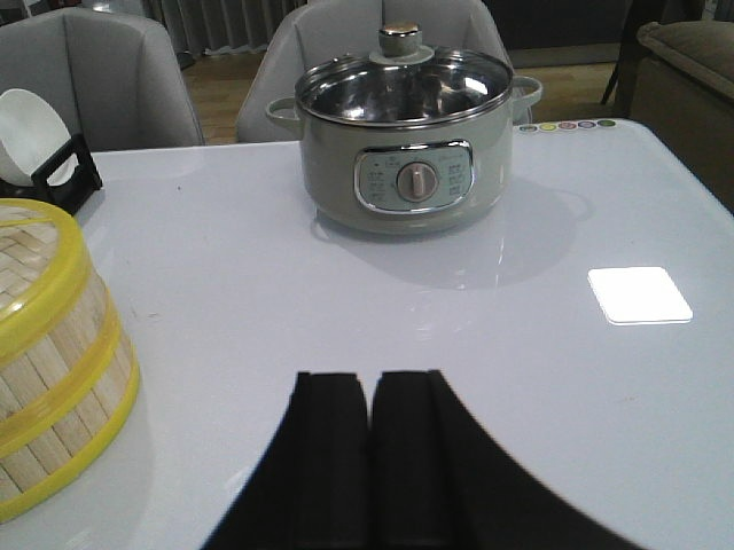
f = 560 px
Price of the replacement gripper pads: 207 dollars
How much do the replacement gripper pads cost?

The replacement gripper pads cost 207 dollars.

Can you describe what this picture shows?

A dark gripper reaches over a glossy white table with an electric pot at the back, a yellow-banded bamboo steamer on the left and a white square on the right, with grey chairs behind.

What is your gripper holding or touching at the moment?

Nothing.

The point at 299,249 or the point at 530,142: which one is nearer the camera?

the point at 299,249

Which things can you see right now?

I can see an electric pot with a glass lid, a woven bamboo steamer with yellow bands, a white dish in a black rack, a white square, some small coloured discs, a white table and grey chairs.

The point at 39,313 vs the electric pot at 404,138: is the first one nearer the camera? Write 1 for yes and 0 for no.

1

